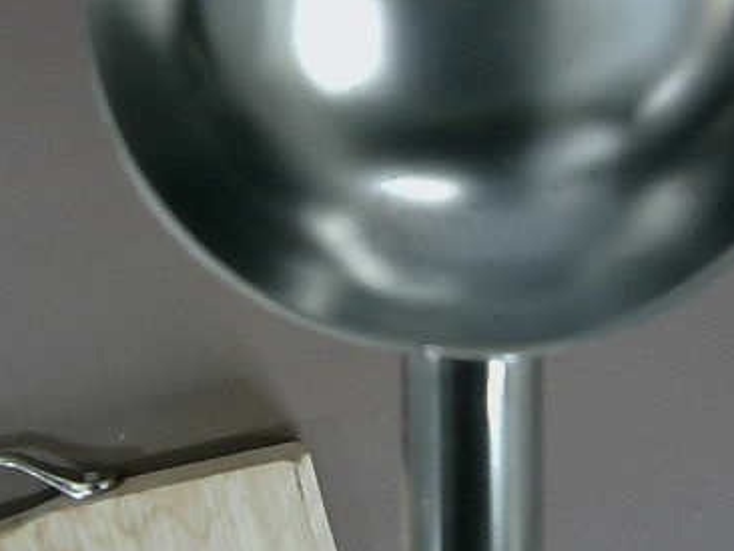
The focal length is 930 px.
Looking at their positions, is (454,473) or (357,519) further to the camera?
(357,519)

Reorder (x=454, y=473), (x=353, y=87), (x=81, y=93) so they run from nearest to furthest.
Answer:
(x=454, y=473) < (x=353, y=87) < (x=81, y=93)

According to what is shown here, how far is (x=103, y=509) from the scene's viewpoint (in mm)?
288

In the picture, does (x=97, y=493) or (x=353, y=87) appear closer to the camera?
(x=353, y=87)

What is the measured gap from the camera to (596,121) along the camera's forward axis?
4.87 inches

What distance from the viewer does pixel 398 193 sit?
0.406ft

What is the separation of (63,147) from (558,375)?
168mm

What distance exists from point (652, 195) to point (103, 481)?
0.220 meters

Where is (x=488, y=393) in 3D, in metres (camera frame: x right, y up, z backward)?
(0.013, -0.013, -0.102)

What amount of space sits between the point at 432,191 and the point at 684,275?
0.035 meters

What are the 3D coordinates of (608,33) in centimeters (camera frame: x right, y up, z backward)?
(3.3, 3.3, -12.3)

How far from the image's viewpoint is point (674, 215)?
12.2 centimetres

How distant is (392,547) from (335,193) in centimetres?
19.8

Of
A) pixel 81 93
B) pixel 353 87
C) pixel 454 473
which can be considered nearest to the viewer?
pixel 454 473

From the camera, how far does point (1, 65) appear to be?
0.285m

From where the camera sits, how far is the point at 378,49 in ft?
0.412

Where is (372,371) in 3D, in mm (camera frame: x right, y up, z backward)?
(2, -30, -288)

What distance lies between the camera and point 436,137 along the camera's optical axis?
12.5 centimetres

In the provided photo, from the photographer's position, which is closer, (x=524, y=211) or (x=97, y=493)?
(x=524, y=211)

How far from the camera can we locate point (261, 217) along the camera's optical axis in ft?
0.407

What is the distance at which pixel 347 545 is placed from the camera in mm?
299

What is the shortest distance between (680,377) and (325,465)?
0.367ft

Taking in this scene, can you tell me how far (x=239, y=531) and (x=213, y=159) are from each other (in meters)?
0.185
